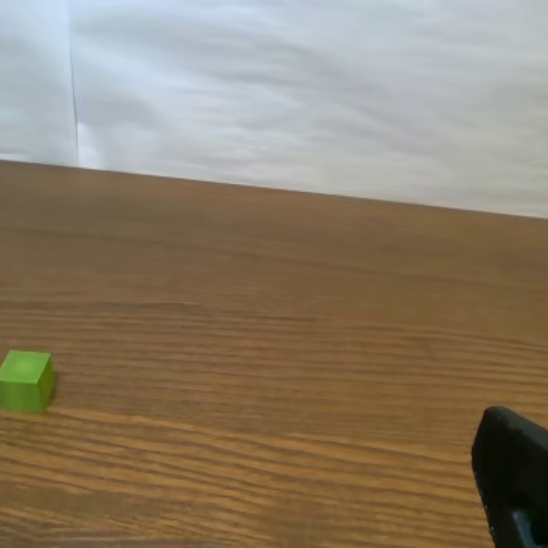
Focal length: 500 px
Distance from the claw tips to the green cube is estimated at 0.240 m.
